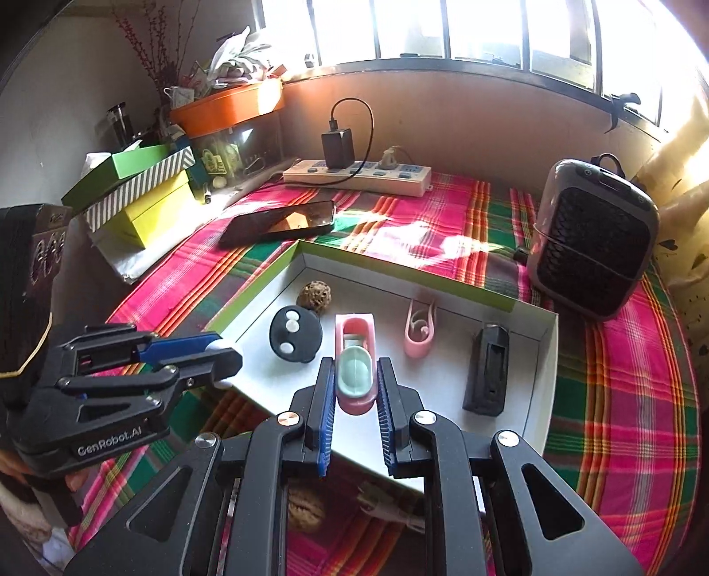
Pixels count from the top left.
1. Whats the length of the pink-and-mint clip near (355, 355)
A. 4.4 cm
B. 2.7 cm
A
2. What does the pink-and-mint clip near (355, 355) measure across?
1.6 cm
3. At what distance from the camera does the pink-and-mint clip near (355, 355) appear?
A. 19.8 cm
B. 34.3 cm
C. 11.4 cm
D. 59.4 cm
C
